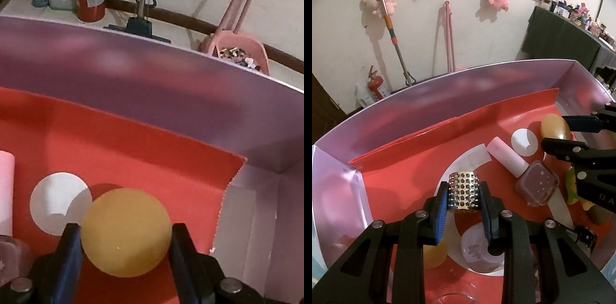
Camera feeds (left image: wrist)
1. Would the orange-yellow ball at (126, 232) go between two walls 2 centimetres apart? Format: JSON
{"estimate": false}
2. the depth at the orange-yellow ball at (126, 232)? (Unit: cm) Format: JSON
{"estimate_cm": 10.9}
